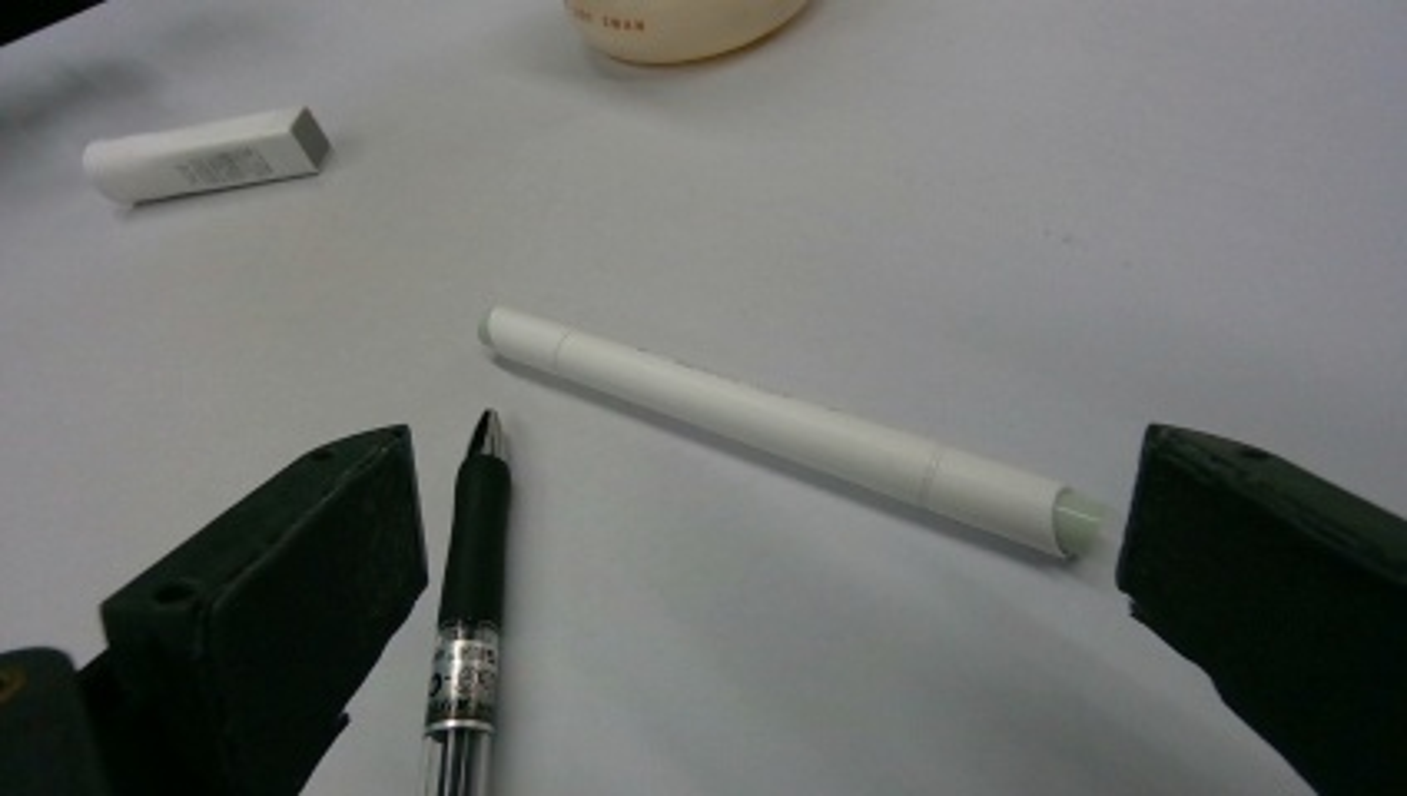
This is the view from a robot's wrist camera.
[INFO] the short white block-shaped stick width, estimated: 2.5 centimetres
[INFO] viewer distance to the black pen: 13.8 centimetres
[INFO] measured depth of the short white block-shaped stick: 26.8 centimetres
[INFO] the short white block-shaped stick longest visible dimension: 9.1 centimetres
